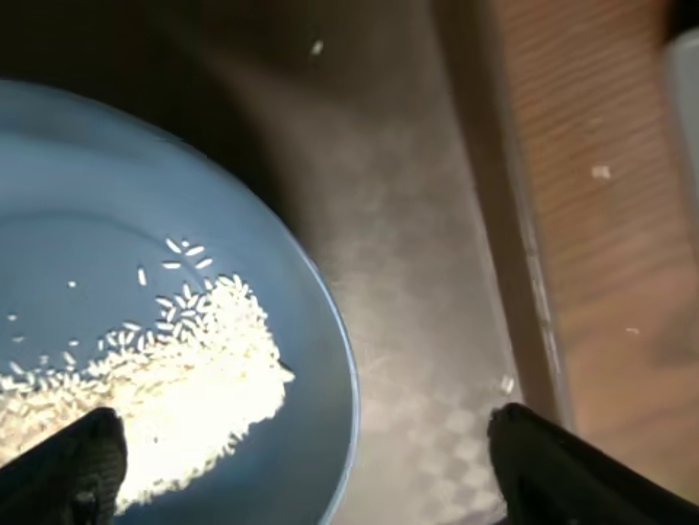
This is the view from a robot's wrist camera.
the rice at pixel column 127, row 394 offset from fingertips along pointing direction: 0.076 m.
the rice at pixel column 127, row 394 side relative to gripper (left/right): Left.
